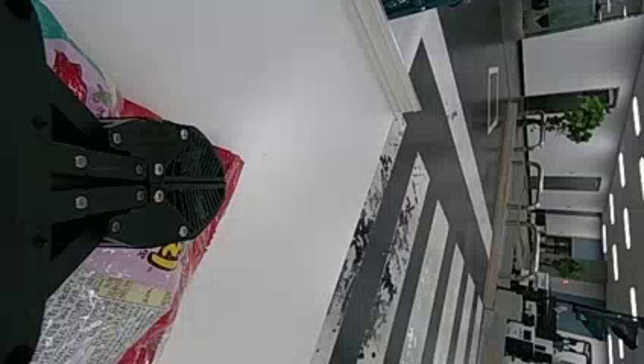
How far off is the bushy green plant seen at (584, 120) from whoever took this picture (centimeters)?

Approximately 682.2 cm

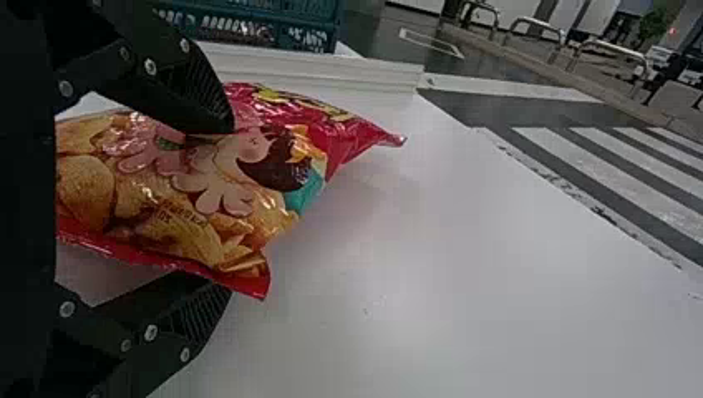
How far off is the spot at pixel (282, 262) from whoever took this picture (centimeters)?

Approximately 21.4 cm

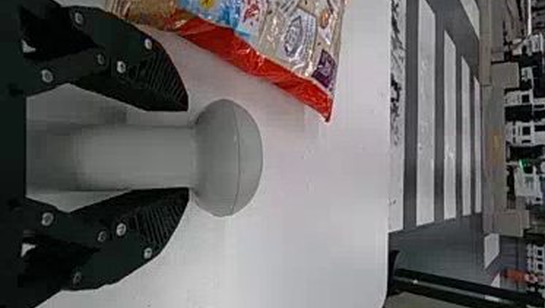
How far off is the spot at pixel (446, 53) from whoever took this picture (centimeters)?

Approximately 366.2 cm

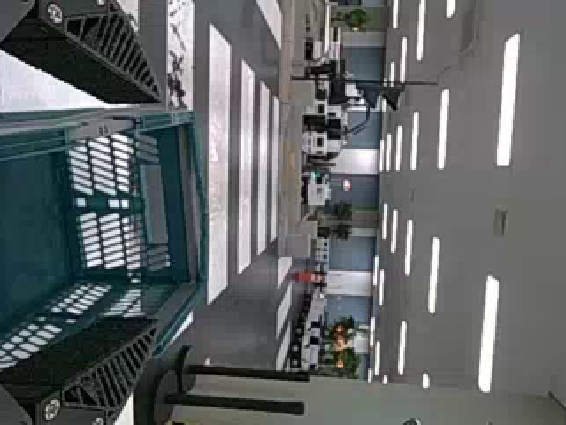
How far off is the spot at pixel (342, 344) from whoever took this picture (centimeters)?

Approximately 1048.7 cm

